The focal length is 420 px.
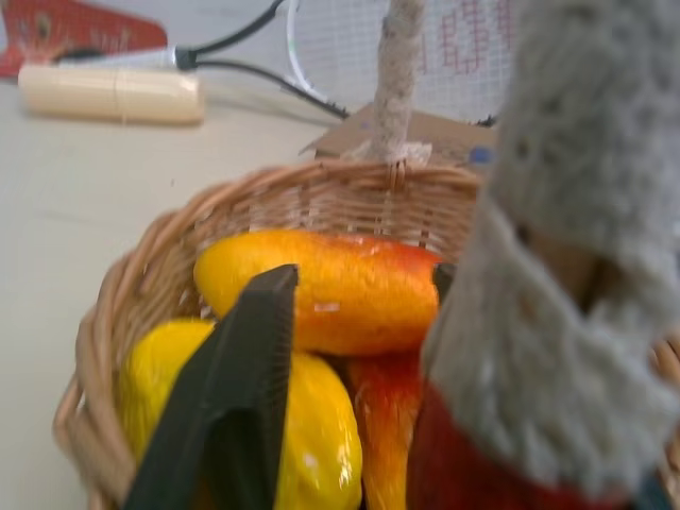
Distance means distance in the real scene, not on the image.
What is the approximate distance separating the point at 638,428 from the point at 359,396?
111 mm

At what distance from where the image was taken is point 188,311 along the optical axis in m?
0.178

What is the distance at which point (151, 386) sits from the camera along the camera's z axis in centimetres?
12.4

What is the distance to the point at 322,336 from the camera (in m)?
0.160

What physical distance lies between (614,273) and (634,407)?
19 millimetres

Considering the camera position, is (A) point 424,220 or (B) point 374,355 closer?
(B) point 374,355

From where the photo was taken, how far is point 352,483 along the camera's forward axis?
0.413 feet

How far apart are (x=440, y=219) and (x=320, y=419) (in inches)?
5.33

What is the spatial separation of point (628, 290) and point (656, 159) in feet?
0.058

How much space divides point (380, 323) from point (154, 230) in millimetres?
96

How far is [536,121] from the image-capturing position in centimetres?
6.1

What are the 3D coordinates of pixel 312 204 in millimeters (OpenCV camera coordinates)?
(-10, -25, 216)

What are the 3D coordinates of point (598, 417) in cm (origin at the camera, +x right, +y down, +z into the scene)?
(3.7, 2.3, 5.8)

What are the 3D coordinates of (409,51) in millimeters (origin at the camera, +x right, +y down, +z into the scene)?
(33, -86, 177)

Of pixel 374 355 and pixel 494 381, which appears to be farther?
pixel 374 355

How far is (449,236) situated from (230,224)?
0.117m

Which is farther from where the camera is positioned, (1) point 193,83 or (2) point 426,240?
(1) point 193,83

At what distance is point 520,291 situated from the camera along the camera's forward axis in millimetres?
63

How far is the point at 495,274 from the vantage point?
67 mm

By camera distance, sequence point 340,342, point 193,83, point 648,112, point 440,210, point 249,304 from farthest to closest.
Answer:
point 193,83, point 440,210, point 340,342, point 249,304, point 648,112

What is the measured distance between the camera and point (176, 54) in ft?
1.535

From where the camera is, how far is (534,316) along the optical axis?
62 mm

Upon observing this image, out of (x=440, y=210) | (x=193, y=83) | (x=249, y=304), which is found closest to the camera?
(x=249, y=304)
